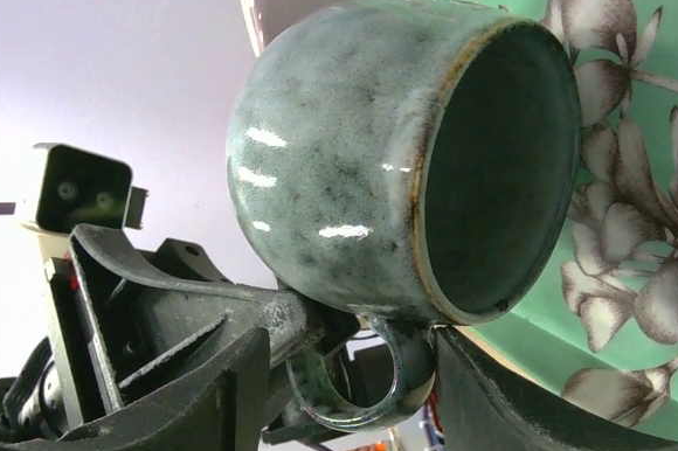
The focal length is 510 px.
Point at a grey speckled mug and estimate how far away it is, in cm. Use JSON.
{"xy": [403, 138], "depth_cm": 11.0}
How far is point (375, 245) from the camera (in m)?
0.121
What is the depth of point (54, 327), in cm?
20.5
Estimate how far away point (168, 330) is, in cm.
19.4
